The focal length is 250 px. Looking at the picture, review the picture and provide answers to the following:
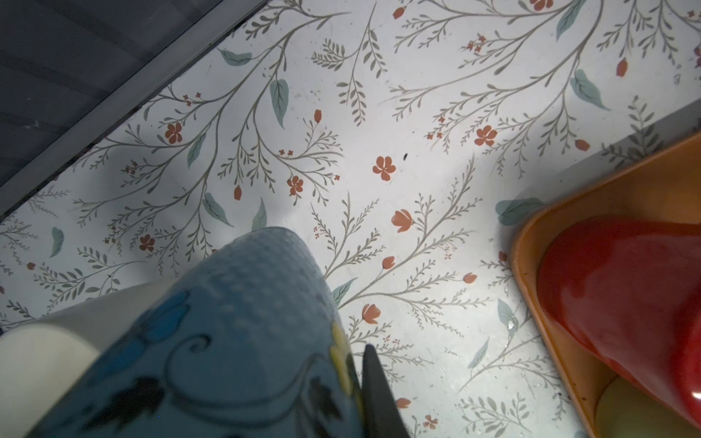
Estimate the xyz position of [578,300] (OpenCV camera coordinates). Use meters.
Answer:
(0.134, 0.045, 0.145)

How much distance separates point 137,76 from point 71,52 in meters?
0.04

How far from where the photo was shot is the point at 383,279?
0.635 ft

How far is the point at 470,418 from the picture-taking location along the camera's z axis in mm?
196

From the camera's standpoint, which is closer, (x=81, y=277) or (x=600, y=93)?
(x=600, y=93)

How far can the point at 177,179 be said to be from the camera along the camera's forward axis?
0.21 meters

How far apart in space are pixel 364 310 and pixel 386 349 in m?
0.04

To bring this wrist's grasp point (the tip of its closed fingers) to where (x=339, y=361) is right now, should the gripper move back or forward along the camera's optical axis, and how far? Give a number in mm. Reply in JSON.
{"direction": "back", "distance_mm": 21}

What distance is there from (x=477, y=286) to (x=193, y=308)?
7.28 inches

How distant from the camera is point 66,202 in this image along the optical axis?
0.22 m

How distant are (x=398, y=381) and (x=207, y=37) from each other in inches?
12.12

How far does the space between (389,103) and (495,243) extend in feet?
0.41

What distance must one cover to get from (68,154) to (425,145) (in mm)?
326

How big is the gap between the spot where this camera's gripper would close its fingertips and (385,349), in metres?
0.12

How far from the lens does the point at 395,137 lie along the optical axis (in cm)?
18.3

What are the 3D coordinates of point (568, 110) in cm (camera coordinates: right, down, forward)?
(14.9, -7.0, 16.8)

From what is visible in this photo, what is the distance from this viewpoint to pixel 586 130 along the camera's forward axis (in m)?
0.17

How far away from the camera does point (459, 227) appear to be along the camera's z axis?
0.602 ft

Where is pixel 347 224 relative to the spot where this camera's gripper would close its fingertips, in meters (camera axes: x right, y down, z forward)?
(-0.002, -0.047, 0.099)

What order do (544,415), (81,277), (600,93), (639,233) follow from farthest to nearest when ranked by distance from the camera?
(81,277) → (544,415) → (600,93) → (639,233)

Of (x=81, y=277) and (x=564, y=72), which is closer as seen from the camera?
(x=564, y=72)

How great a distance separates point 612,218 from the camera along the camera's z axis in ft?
0.52

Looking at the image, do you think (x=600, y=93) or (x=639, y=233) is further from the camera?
(x=600, y=93)

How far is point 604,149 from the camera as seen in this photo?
16.8 cm

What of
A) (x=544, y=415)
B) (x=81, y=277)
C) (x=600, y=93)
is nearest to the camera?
(x=600, y=93)

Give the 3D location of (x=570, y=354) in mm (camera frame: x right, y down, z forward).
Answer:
(161, 93, 179)

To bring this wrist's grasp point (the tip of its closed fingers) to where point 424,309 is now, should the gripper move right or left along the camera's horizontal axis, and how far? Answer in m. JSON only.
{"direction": "right", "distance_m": 0.058}
